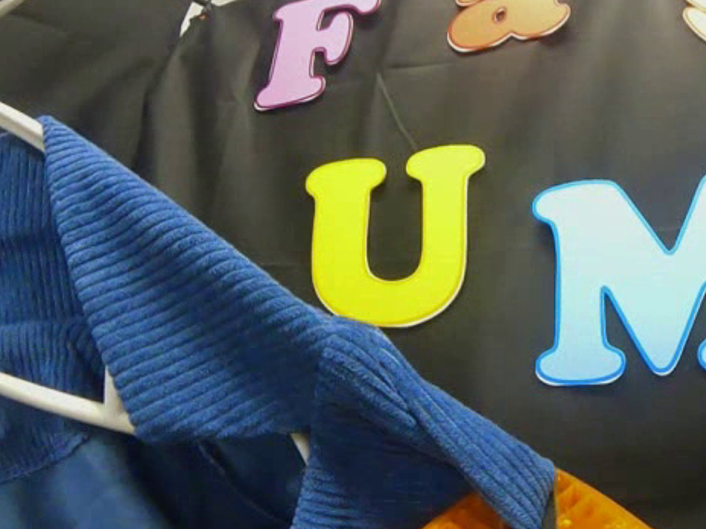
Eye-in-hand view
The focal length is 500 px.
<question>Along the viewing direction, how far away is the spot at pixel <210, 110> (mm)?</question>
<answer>1049</answer>
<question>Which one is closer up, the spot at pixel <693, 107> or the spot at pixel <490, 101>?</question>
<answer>spot at pixel <693, 107></answer>
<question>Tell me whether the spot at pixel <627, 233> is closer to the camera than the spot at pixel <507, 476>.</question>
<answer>nope</answer>
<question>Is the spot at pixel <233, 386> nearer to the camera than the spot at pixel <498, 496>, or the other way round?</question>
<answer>spot at pixel <498, 496></answer>
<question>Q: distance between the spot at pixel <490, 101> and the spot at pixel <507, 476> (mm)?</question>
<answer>718</answer>
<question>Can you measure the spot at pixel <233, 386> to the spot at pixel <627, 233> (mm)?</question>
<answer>554</answer>
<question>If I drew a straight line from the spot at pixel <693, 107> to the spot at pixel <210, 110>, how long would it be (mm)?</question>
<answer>971</answer>
